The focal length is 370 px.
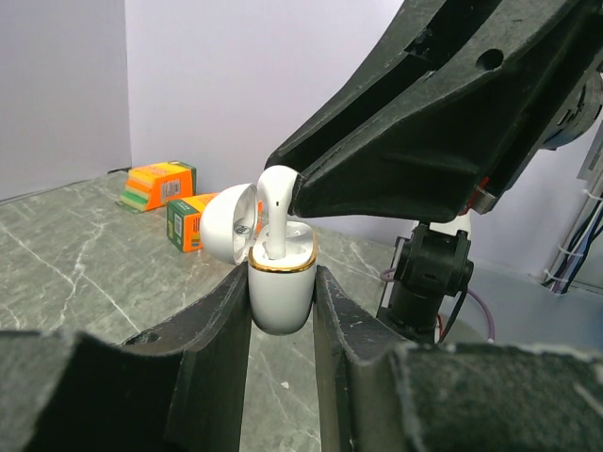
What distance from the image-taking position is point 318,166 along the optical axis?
12.0 centimetres

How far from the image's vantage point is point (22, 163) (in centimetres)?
72.8

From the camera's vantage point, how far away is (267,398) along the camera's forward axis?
38.6 cm

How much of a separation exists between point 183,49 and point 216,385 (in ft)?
2.880

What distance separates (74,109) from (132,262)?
17.37 inches

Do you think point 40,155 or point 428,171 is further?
point 40,155

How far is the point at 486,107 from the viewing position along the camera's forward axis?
5.20 inches

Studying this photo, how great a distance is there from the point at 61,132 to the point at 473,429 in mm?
944

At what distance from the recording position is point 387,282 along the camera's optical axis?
628mm

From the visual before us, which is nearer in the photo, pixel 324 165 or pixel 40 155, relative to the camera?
pixel 324 165

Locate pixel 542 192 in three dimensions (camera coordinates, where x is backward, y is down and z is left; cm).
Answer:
(-67.1, -6.6, -44.4)

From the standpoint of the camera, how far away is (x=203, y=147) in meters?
0.879

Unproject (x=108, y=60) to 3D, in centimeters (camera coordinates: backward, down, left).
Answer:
(-82.5, -37.9, 43.3)

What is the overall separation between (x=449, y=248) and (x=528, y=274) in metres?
0.416

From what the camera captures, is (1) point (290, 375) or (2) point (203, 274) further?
(2) point (203, 274)

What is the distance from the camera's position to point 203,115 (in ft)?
2.787

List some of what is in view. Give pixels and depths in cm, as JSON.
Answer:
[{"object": "white earbud", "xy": [276, 202], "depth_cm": 11.9}, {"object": "open charging case", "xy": [280, 294], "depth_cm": 11.5}, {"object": "lid", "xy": [226, 221], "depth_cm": 12.9}]

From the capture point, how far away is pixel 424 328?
0.465 m
